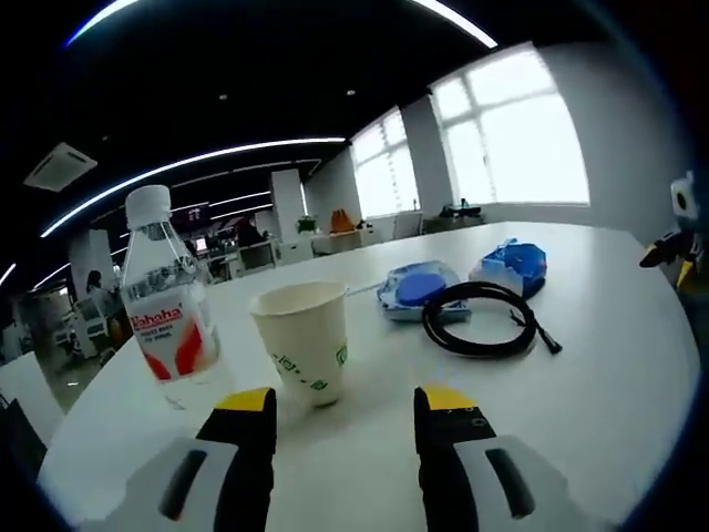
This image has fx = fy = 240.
1. pixel column 274, row 141 vs pixel column 401, row 277, which is further away
It would be pixel column 274, row 141.
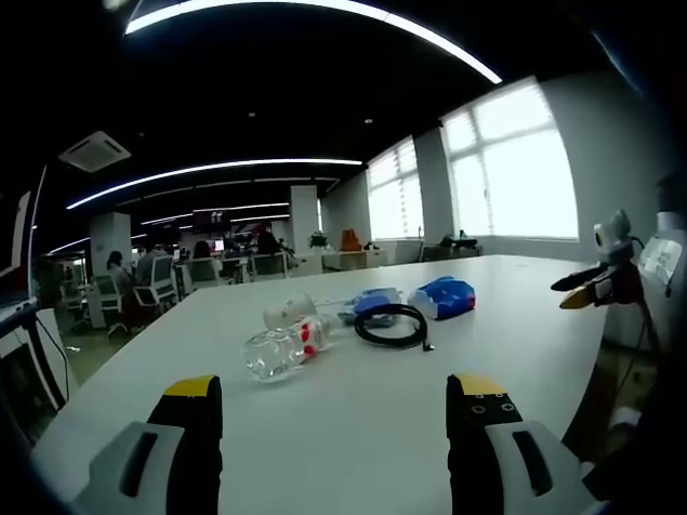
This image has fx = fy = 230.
2. pixel column 241, row 303 vs pixel column 408, row 132, which is further away
It would be pixel column 408, row 132.
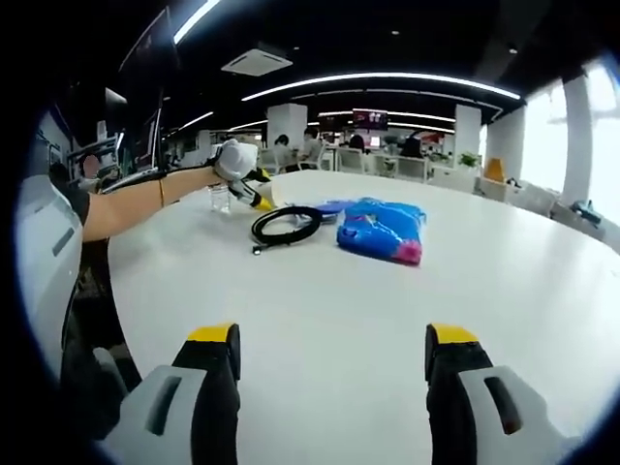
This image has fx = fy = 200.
3. pixel column 368, row 410 vs pixel column 278, row 323, which is further away
It would be pixel column 278, row 323.
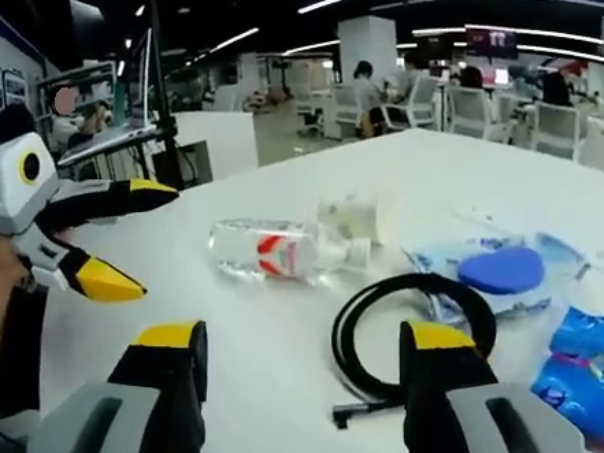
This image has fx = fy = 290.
4. pixel column 369, row 223 vs pixel column 104, row 84, which is further away
It would be pixel column 104, row 84.
